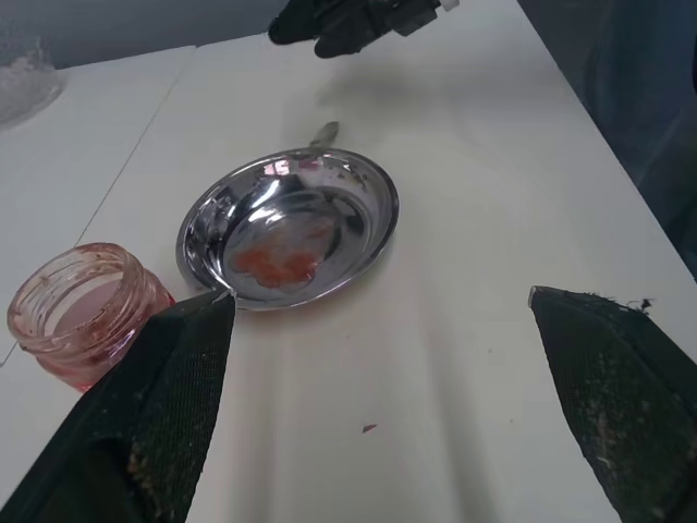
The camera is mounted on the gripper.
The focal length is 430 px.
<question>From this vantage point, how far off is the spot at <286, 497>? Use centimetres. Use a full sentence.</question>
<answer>The distance from the camera to the spot at <286, 497> is 18.5 cm.</answer>
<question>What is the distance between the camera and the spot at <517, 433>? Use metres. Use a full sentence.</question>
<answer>Relative to the camera, the spot at <517, 433> sits at a depth of 0.185 m.</answer>
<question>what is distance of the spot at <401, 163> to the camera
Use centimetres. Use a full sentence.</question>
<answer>Measured from the camera, the spot at <401, 163> is 32.5 cm away.</answer>
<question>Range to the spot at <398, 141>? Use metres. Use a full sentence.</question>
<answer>Along the camera's viewing axis, the spot at <398, 141> is 0.345 m out.</answer>
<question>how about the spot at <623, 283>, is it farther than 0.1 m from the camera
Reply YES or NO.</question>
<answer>YES</answer>
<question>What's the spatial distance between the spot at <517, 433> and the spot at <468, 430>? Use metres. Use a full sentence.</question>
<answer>A straight line from the spot at <517, 433> to the spot at <468, 430> would be 0.021 m long.</answer>
